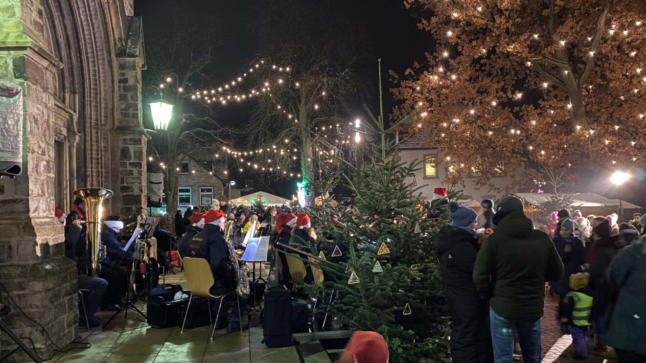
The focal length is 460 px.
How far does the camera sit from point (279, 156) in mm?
26359

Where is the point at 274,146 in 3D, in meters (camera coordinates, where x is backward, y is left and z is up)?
(-25.77, 2.72, 1.95)

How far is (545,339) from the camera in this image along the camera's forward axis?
648cm

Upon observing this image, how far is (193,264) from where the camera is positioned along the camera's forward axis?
644 centimetres

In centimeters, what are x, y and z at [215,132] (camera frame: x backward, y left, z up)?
(-2869, 671, 303)

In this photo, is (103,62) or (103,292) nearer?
(103,292)

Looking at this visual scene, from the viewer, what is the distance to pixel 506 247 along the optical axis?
3926mm

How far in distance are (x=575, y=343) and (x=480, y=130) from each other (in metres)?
17.1

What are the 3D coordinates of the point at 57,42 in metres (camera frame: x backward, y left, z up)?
(-10.14, 5.82, 3.05)

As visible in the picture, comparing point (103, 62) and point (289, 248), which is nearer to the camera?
point (289, 248)

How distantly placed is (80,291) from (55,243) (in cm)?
111

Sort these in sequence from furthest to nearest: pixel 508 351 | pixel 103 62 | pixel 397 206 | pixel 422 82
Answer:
pixel 422 82
pixel 103 62
pixel 397 206
pixel 508 351

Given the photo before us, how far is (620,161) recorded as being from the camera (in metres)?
19.2

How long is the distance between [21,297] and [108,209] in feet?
22.1

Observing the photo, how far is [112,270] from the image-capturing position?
812 cm

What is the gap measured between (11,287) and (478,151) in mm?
19981

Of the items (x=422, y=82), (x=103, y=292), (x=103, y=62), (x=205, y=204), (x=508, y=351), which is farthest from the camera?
(x=205, y=204)

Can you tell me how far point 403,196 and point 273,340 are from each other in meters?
2.45

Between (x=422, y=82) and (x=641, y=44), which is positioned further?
(x=422, y=82)

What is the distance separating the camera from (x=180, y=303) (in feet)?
22.8

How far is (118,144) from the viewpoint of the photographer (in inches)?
463

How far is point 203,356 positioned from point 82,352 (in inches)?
59.5

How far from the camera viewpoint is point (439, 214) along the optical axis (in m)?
5.98
